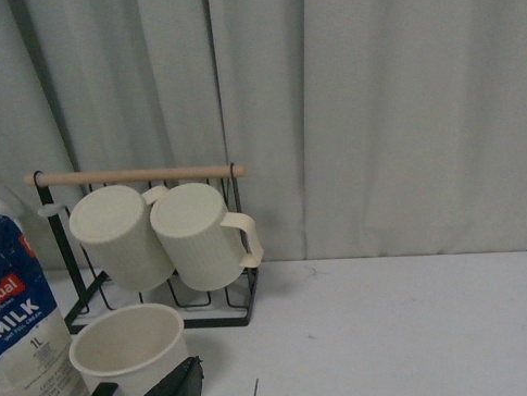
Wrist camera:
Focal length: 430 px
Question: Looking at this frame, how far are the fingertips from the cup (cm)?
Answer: 39.0 cm.

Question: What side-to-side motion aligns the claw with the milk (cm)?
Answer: 24.7 cm to the left.

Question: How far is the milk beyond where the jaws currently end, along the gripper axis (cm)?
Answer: 18.1 cm.

